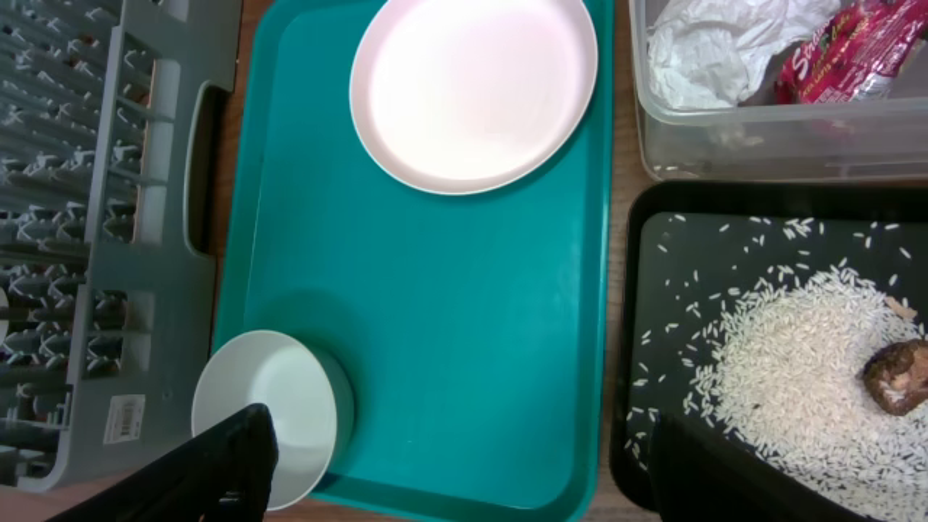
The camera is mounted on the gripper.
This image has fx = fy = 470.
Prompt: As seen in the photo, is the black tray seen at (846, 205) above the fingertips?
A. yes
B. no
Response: A. yes

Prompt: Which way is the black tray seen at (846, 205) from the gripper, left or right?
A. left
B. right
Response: B. right

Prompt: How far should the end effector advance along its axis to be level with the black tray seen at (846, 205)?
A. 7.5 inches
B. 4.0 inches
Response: A. 7.5 inches

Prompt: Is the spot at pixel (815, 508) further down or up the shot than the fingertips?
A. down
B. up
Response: A. down

